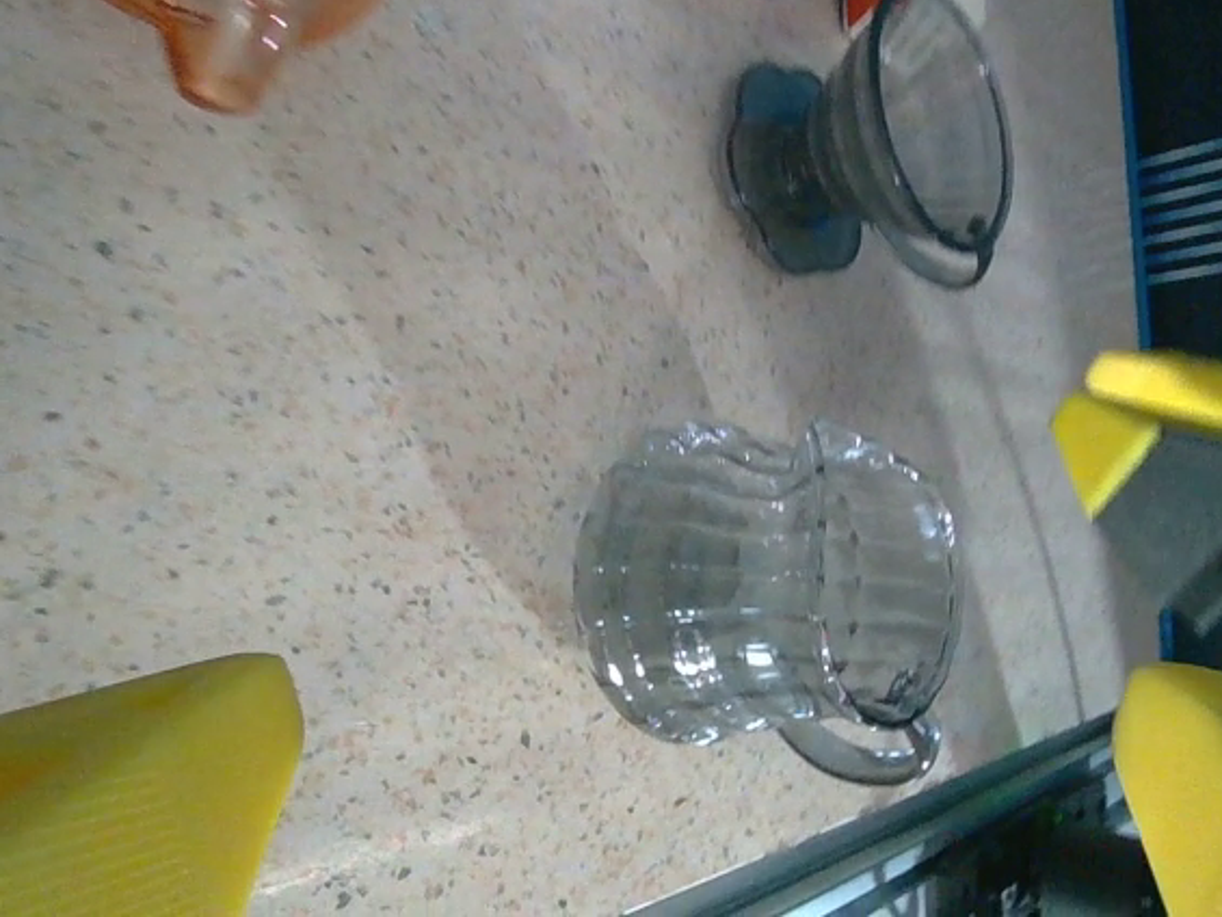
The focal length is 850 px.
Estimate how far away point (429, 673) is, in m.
0.239
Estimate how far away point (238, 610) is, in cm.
20.6
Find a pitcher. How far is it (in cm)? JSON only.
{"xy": [758, 595], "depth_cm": 22.7}
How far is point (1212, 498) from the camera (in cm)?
24.1
